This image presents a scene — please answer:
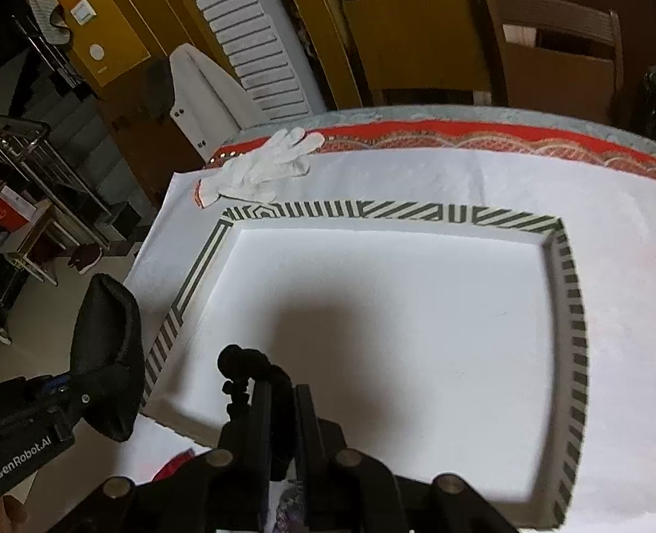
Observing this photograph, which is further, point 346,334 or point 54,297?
point 54,297

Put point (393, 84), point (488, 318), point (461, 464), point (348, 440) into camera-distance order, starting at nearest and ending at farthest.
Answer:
point (461, 464) < point (348, 440) < point (488, 318) < point (393, 84)

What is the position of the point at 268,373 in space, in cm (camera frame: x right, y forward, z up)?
(-2.3, 12.3, -4.2)

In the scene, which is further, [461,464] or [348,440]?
[348,440]

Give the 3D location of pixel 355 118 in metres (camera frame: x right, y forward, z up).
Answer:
(0.047, 0.467, 0.224)

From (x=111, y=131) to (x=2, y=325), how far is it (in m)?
2.673

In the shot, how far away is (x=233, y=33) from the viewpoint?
78.9 cm

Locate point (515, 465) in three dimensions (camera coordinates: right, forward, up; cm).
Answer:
(12.9, 16.1, -12.1)

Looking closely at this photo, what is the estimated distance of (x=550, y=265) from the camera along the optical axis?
238mm

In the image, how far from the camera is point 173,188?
1.604ft

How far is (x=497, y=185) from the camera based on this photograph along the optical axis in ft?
1.034

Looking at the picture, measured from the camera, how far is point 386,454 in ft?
0.624

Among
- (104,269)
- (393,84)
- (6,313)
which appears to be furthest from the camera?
(6,313)

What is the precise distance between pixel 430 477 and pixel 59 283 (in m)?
2.745

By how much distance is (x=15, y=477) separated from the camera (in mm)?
61

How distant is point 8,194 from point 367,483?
283.6 centimetres

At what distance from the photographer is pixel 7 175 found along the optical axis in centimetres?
165.0

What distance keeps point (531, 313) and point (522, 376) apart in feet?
0.170

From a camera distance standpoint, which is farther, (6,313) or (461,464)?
(6,313)

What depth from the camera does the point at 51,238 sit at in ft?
7.145

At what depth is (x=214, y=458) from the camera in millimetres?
65

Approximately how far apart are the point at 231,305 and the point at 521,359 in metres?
0.255

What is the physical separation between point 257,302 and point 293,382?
88 mm
